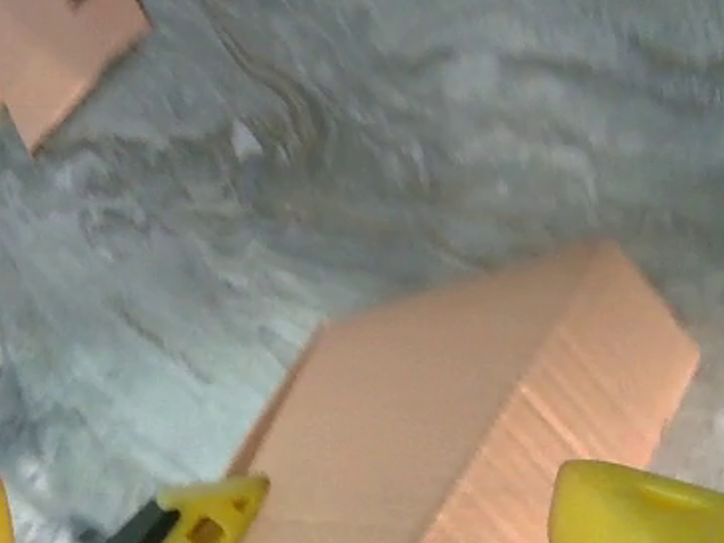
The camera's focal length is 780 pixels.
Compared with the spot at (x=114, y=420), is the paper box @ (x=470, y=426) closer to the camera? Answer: yes
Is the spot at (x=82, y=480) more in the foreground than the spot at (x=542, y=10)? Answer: no
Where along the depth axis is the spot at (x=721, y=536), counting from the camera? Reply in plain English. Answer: 7.7 centimeters, roughly.
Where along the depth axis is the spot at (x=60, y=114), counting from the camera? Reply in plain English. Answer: Roughly 46.3 centimeters from the viewpoint.
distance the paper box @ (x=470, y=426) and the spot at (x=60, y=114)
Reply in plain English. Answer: 37.8 centimeters or so.
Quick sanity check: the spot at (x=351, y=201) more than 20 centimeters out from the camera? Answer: yes
